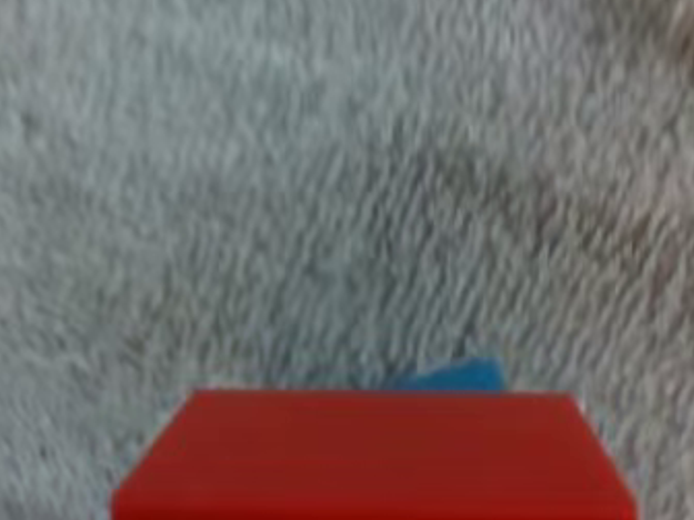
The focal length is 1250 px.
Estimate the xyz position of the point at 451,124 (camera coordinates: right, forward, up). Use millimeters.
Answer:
(15, 184, 20)

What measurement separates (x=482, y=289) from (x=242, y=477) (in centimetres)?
9.4

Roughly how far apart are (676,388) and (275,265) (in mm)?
63

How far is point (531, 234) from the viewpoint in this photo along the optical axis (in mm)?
186

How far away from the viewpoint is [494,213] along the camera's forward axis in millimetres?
186

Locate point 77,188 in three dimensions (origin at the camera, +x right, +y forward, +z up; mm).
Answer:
(-40, 187, 11)

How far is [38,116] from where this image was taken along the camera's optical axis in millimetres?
186

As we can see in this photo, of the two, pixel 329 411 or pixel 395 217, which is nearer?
pixel 329 411

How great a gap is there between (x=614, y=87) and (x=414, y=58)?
2.9 centimetres

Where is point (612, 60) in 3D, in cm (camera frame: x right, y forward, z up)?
(3.8, 18.2, 2.8)

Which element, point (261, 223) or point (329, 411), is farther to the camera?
point (261, 223)

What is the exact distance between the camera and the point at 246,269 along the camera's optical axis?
187mm

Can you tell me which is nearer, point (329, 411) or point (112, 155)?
point (329, 411)

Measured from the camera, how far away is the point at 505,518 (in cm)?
9.3

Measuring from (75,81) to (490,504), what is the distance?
11.4 cm

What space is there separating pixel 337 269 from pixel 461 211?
0.020 metres

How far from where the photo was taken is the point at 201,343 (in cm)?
18.9

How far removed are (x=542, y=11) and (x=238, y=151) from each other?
48 mm

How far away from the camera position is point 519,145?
18.4cm

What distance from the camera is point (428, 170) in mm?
185

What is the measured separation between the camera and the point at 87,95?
0.185 metres
